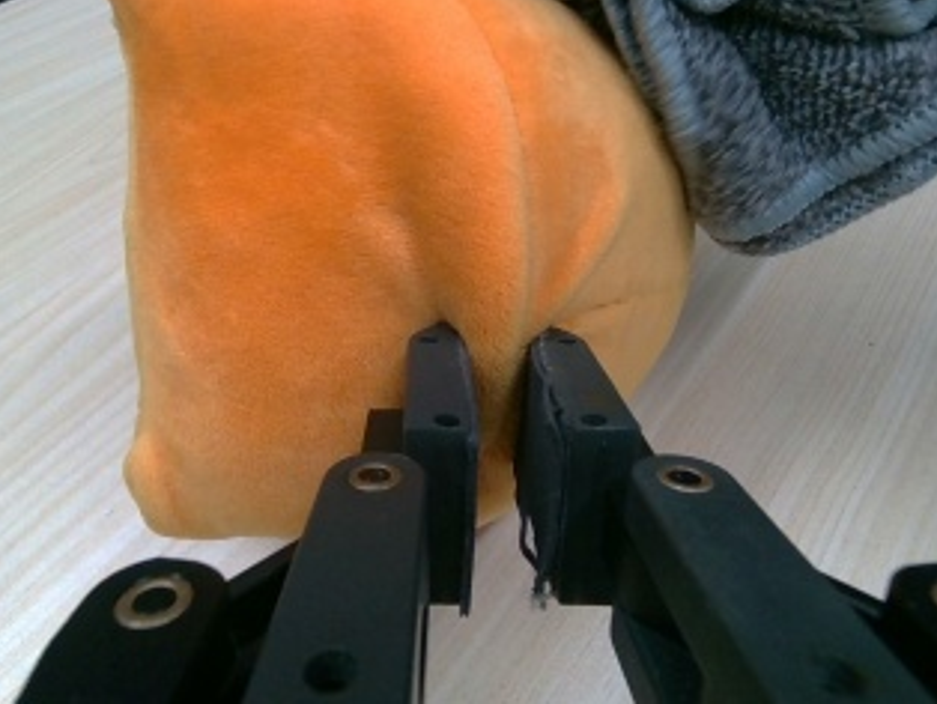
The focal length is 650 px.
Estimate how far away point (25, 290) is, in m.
0.225
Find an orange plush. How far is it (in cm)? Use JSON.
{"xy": [401, 174], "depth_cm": 11.1}
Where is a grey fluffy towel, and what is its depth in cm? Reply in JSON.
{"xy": [816, 85], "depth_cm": 12.3}
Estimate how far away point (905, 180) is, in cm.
12.9
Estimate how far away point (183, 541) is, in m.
0.170
